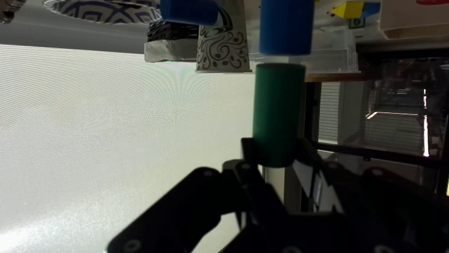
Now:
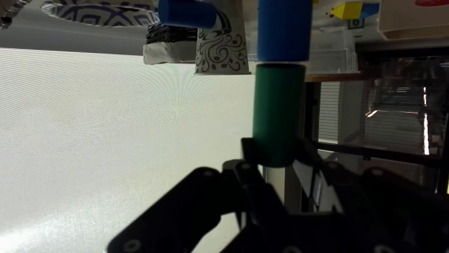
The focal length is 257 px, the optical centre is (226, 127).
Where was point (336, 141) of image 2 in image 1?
[337, 142]
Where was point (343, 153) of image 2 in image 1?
[343, 154]
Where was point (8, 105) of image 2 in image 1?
[8, 102]
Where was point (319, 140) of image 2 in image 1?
[319, 140]
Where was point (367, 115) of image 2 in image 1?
[367, 116]
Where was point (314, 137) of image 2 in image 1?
[314, 137]
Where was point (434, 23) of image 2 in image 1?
[435, 22]
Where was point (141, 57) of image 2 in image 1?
[142, 55]
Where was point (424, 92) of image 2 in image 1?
[424, 94]
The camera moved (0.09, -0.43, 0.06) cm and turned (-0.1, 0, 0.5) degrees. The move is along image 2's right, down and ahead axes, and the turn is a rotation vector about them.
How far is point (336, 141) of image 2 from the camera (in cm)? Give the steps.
Same point in image 1: (337, 142)
Lens distortion: small
Without the rotation = (337, 142) rotated by (0.1, 0, -0.5) degrees = (337, 141)
Parallax in x = 337 - 336 = 1 px, too small to triangulate
Depth by eye ~ 139.2 cm
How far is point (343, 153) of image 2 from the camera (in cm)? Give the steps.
Same point in image 1: (343, 154)
Lens distortion: small
Without the rotation = (343, 154) rotated by (0.1, 0, -0.5) degrees = (343, 153)
Parallax in x = 343 - 343 = 0 px, too small to triangulate
Depth by eye ~ 136.5 cm
